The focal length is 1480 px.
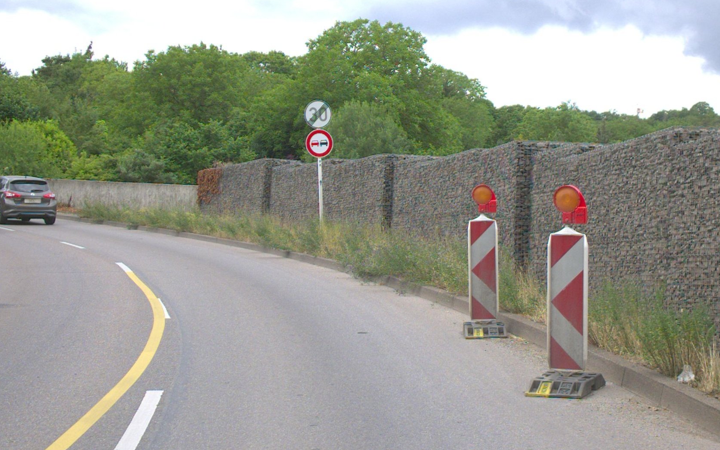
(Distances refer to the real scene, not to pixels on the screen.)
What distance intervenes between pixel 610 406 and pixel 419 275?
10448 mm

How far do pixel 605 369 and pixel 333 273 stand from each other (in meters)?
13.9

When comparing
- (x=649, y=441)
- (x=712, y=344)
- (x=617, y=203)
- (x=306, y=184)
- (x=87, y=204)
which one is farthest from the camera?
(x=87, y=204)

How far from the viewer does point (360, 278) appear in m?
24.6

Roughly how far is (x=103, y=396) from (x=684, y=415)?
427 cm

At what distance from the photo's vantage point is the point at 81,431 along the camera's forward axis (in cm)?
946

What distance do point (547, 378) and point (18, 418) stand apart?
4.36 metres

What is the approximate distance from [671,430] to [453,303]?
30.8ft

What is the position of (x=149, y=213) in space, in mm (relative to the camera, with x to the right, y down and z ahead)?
(-6491, -361, 45585)

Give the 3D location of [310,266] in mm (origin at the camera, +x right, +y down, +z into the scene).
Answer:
(-913, 766, 27452)

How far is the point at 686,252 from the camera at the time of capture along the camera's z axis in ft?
44.1

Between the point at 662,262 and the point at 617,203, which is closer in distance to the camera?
the point at 662,262

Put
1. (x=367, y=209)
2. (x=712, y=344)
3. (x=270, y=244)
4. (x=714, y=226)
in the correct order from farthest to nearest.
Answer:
(x=270, y=244), (x=367, y=209), (x=714, y=226), (x=712, y=344)

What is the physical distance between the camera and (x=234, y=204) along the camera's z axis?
42.4 metres

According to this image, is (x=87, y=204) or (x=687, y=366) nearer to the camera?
(x=687, y=366)

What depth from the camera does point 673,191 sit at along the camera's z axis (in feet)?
45.5

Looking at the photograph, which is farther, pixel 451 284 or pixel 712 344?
pixel 451 284

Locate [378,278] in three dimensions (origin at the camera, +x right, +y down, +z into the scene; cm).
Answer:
(30, 85, 2364)

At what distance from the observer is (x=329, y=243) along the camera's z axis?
28891mm

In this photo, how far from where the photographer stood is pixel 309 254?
29.6 m

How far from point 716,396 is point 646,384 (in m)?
1.08

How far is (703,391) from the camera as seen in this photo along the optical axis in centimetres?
1033

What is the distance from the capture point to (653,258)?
1436 centimetres
